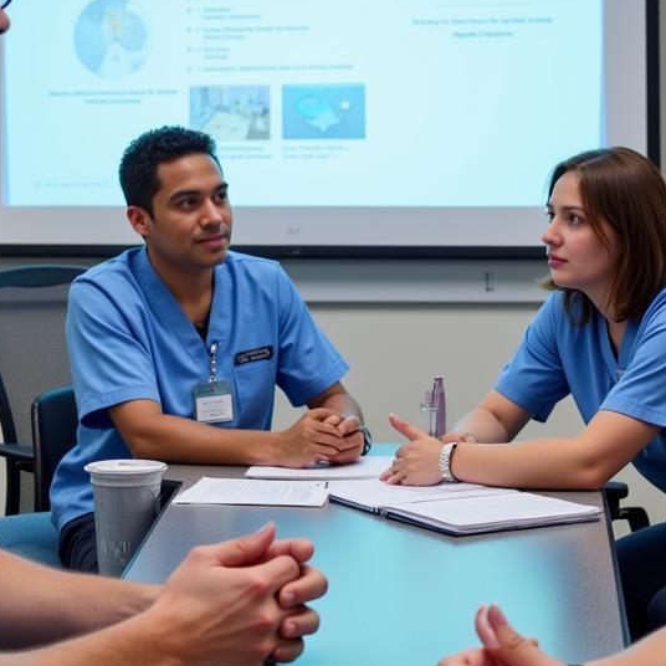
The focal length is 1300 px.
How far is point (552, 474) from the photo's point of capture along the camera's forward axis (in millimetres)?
2188

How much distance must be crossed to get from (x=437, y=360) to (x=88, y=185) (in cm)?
121

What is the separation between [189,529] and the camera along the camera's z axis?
185cm

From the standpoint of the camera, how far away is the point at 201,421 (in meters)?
2.65

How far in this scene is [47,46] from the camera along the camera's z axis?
13.2ft

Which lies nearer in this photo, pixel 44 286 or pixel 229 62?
pixel 44 286

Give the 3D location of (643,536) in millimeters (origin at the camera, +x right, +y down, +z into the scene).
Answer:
(617, 404, 2601)

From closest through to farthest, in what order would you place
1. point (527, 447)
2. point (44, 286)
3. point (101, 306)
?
1. point (527, 447)
2. point (101, 306)
3. point (44, 286)

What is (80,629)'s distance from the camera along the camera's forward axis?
1314 mm

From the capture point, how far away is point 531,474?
2.19m

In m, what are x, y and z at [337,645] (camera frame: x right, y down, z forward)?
(0.00, 0.32, 1.36)

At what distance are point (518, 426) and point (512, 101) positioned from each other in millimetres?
1349

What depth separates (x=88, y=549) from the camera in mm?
2386

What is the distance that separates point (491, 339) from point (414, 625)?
2584 mm

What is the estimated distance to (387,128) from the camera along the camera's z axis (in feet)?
12.9

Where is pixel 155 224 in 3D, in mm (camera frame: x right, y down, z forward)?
(-374, -230, 2748)

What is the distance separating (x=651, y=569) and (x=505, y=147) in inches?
67.2

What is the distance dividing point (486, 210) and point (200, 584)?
2821 millimetres

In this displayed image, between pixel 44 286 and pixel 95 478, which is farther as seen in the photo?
pixel 44 286

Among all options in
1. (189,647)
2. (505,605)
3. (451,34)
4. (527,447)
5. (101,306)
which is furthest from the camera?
(451,34)

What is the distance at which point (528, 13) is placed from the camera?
384 cm

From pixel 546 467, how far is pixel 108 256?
218 cm

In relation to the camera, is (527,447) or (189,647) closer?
(189,647)
